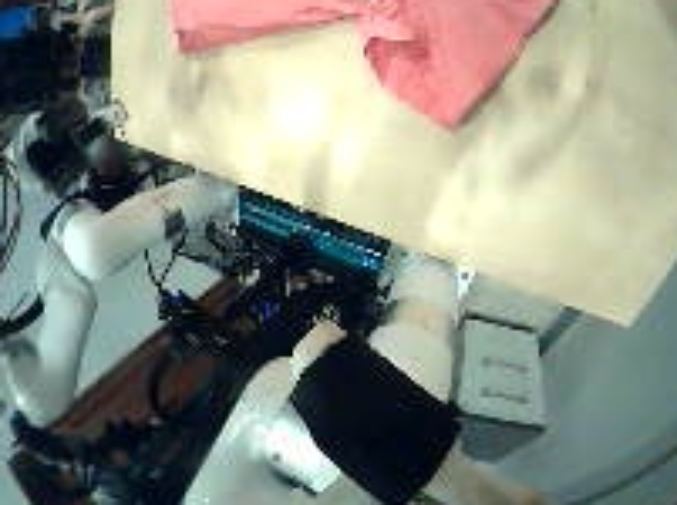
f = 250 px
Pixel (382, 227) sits 0.342 metres from the camera.
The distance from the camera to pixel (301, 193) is 0.370 metres.
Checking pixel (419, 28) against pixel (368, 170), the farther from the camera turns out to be pixel (368, 170).
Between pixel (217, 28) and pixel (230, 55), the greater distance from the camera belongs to pixel (230, 55).
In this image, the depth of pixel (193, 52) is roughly 0.303 metres.
